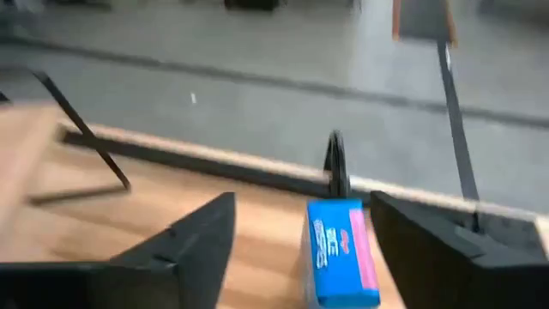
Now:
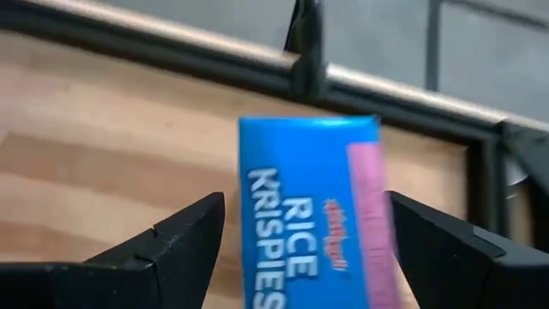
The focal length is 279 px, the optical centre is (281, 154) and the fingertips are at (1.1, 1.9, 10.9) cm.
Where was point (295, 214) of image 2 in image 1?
[329, 233]
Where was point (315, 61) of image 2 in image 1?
[341, 175]
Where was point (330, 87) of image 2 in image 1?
[351, 190]
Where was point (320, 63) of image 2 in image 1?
[345, 177]
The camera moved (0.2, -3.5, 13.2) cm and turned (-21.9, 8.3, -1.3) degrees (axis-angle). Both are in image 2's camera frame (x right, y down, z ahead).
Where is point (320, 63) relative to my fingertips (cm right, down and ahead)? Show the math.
Match in image 1: (345, 177)
Lens distortion: small
With the camera's turn undone = (345, 177) rotated by (21.9, -8.3, 1.3) degrees = (306, 69)
Shift in x = 306 - 320 = -14 px
Pixels from centre = 306 - 281 = 25 px
Depth = (focal length * move right - pixels from centre * move ahead) / shift = (279 * 0.2 - 25 * 13.2) / (-14) = (55.8 - 330) / (-14) = -274.2 / (-14) = 19.6 cm
Right of the camera = (x - centre x) * depth / focal length = (320 - 281) * 19.6 / 279 = 2.7 cm
Down from the camera = (y - centre y) * depth / focal length = (63 - 154) * 19.6 / 279 = -6.4 cm
From the fingertips = (right, down, depth) - fingertips = (2.7, -6.4, 19.6) - (1.1, 1.9, 10.9) = (1.6, -8.3, 8.7) cm
Between the fingers? no
